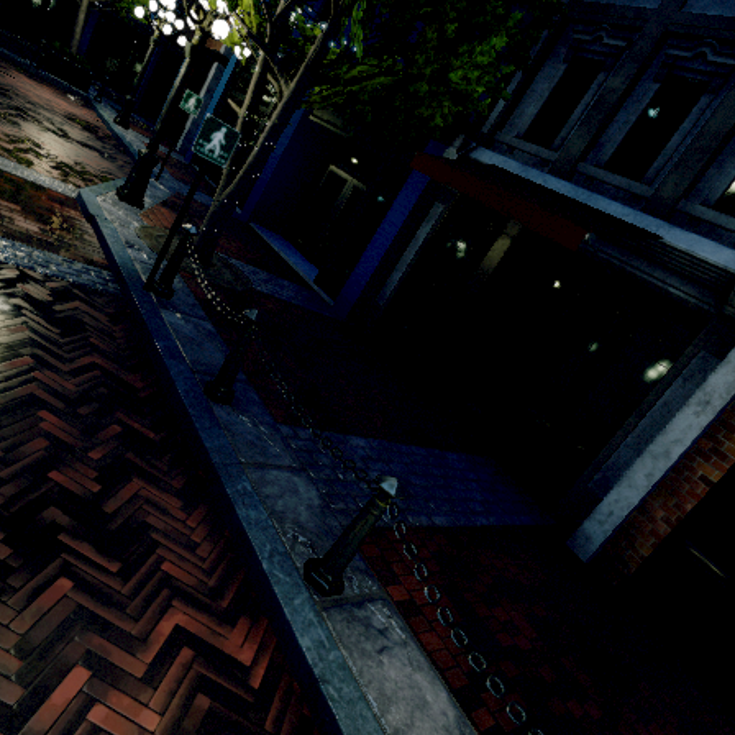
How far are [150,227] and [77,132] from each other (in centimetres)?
616

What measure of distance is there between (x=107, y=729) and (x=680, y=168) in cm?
769

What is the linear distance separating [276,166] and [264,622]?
11679 millimetres

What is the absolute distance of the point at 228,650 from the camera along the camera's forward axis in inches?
107

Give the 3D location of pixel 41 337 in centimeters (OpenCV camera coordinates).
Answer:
(-263, -24, 420)

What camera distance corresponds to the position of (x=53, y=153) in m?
9.22

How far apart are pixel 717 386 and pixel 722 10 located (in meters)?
4.86

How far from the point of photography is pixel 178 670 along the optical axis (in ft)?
8.12

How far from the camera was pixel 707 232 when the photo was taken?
6360 millimetres

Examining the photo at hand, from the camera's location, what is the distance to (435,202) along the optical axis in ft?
30.6

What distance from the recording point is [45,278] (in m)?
5.08

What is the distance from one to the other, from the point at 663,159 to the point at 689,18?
1843 mm

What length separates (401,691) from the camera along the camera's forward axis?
292 cm

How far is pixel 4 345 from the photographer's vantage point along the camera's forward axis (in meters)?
3.84

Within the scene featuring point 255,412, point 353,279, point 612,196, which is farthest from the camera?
point 353,279

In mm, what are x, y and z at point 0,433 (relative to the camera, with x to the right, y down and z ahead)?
(-2191, 398, 3104)

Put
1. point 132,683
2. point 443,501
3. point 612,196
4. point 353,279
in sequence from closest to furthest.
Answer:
point 132,683
point 443,501
point 612,196
point 353,279

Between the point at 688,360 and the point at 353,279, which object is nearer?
the point at 688,360

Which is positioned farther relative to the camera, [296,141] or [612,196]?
[296,141]

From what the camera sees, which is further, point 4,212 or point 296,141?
point 296,141

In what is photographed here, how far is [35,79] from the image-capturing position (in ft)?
49.7

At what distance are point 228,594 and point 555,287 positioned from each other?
7.70 m

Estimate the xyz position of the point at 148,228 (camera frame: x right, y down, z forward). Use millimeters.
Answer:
(-3317, -2091, 7880)
